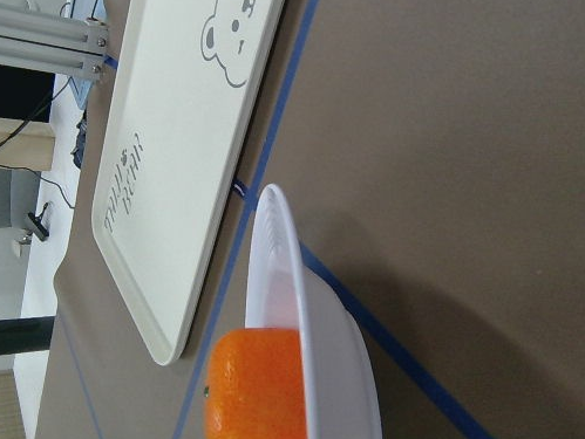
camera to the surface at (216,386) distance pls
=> 8.3 inches
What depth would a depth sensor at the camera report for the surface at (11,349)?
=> 42.8 inches
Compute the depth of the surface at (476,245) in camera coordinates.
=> 9.3 inches
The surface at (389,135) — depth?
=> 10.8 inches
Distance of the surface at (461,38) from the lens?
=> 9.5 inches
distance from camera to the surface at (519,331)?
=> 8.6 inches
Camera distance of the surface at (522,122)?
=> 8.6 inches
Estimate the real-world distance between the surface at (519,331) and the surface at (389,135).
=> 4.4 inches
